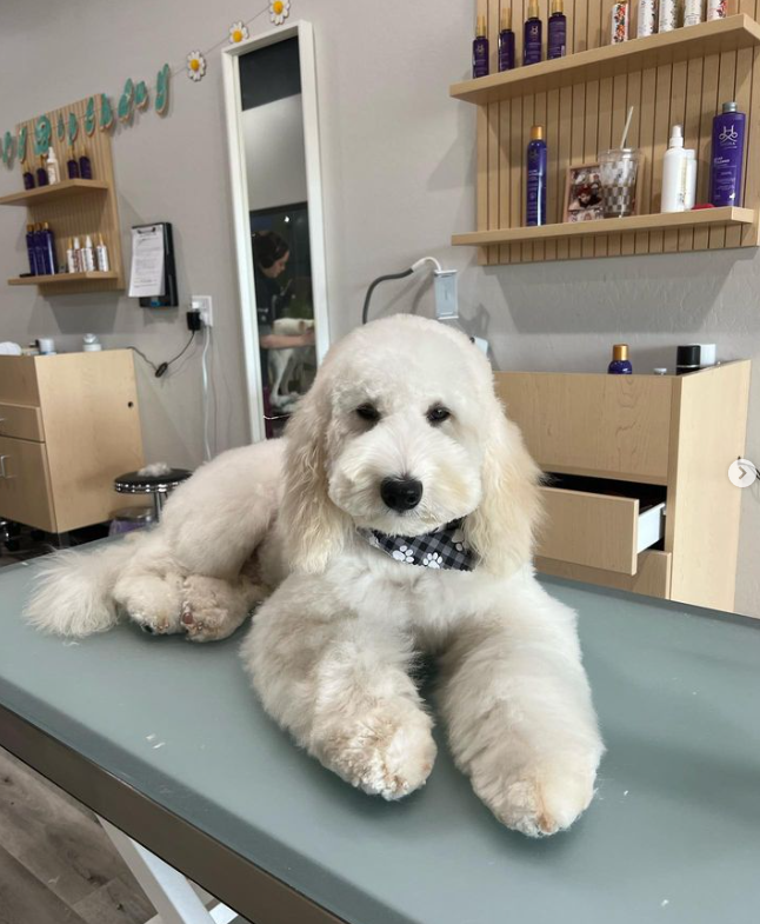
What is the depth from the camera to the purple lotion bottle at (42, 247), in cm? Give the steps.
Opposite edges: (41, 226), (43, 275)
True span parallel to the image plane ≈ 25.8 cm
Span in the image = √((43 - 41)² + (275 - 226)²) = 49 px
Focal length ≈ 740 px
Distance = focal length × true span / span in the image = 740 × 25.8 / 49 = 389.6 cm
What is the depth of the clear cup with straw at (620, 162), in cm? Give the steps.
Opposite edges: (630, 107), (630, 215)
True span parallel to the image plane ≈ 28.5 cm
Span in the image = 215 - 107 = 108 px
Distance = focal length × true span / span in the image = 740 × 28.5 / 108 = 195.3 cm
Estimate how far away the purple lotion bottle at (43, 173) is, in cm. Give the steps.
Opposite edges: (41, 157), (45, 186)
True span parallel to the image plane ≈ 15.1 cm
Span in the image = √((45 - 41)² + (186 - 157)²) = 29 px
Distance = focal length × true span / span in the image = 740 × 15.1 / 29 = 385.3 cm
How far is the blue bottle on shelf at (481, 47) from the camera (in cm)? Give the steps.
Opposite edges: (480, 16), (480, 77)
True span parallel to the image plane ≈ 17.2 cm
Span in the image = 77 - 16 = 61 px
Distance = focal length × true span / span in the image = 740 × 17.2 / 61 = 208.7 cm
